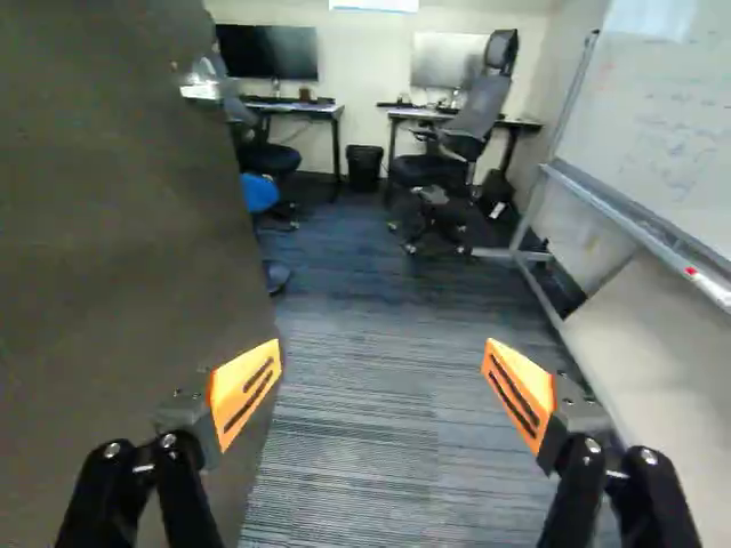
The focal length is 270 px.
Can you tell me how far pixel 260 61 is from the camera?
228.9cm

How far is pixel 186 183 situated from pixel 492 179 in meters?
2.71

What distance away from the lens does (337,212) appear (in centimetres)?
242.4

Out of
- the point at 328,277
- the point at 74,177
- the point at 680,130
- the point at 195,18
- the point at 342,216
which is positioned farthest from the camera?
the point at 342,216

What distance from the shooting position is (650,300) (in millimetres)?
1003

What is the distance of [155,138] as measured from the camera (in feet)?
1.33

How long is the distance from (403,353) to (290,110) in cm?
201.0

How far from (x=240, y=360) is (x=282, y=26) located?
2968 mm

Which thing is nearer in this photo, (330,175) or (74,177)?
(74,177)

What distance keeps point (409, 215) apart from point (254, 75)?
72.89 inches

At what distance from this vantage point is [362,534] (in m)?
0.78

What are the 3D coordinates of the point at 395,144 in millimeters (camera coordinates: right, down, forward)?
(206, -1445, 2770)

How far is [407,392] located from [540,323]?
878 mm

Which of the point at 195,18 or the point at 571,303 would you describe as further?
the point at 571,303

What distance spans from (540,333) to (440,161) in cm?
126.0

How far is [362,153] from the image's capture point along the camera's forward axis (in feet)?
8.65

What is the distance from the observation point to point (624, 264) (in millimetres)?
1274

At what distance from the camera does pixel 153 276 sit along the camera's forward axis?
40.6 cm

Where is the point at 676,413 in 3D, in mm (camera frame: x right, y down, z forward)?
(981, 418, 848)

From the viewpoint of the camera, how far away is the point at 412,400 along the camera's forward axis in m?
1.10

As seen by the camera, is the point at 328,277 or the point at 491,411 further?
the point at 328,277

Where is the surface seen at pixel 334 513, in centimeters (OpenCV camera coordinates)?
(-12.5, 68.6, 81.0)

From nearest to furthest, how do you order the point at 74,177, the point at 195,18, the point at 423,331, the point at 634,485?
1. the point at 634,485
2. the point at 74,177
3. the point at 195,18
4. the point at 423,331
